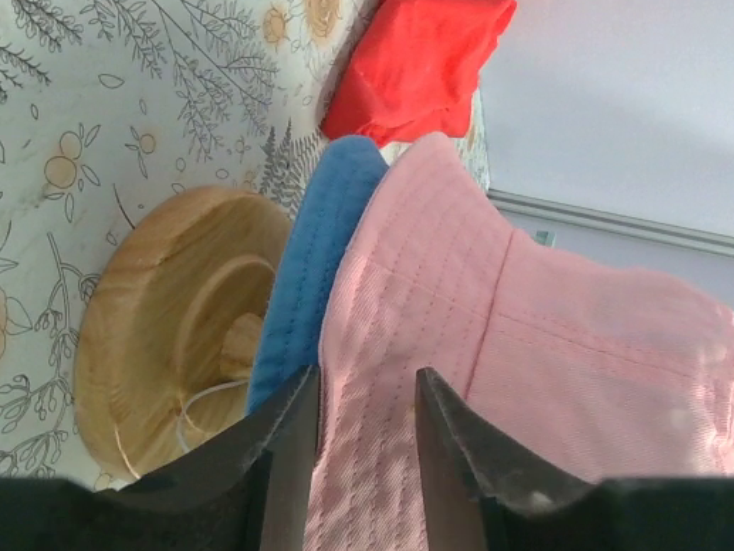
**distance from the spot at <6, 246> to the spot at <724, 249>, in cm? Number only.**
108.1

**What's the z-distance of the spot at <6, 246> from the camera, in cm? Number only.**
18.1

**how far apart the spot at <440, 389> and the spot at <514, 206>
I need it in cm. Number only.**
99.8

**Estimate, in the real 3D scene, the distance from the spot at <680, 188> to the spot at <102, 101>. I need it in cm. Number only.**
87.7

